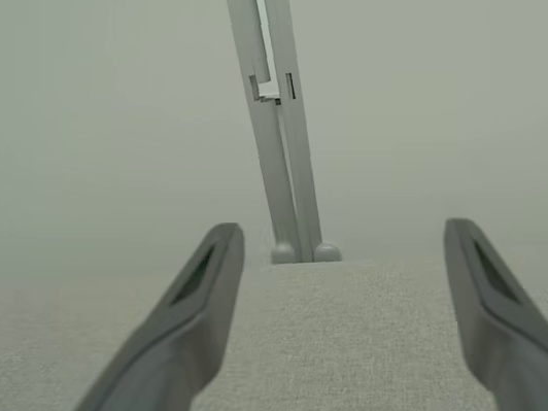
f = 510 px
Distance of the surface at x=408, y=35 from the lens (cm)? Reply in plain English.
The camera is 63.7 centimetres from the surface at x=408, y=35.
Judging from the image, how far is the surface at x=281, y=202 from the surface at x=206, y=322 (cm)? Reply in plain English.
Straight line: 69.1 centimetres.
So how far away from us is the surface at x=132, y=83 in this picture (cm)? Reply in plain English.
About 75.6 centimetres from the camera.
